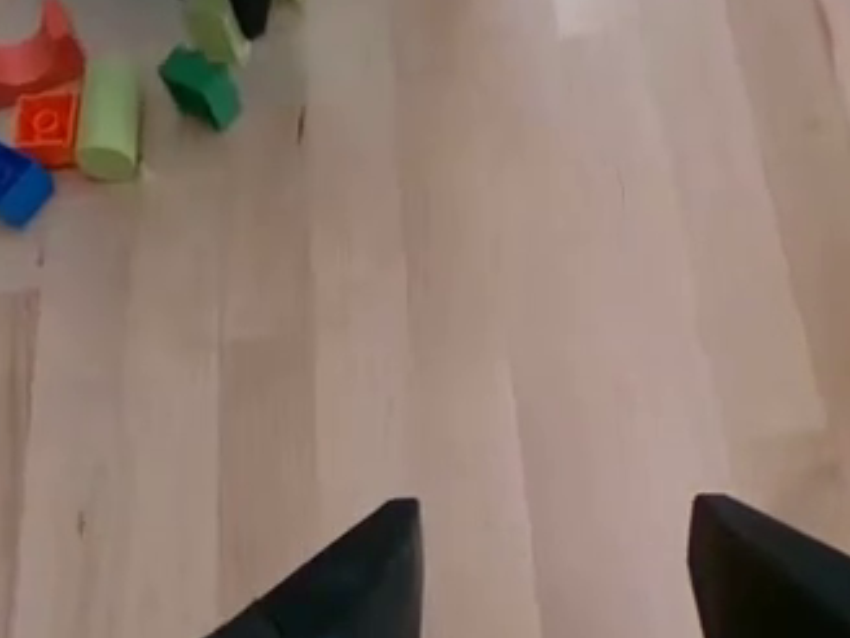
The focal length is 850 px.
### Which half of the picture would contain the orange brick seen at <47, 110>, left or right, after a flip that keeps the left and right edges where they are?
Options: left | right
left

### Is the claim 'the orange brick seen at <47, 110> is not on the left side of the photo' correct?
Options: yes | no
no

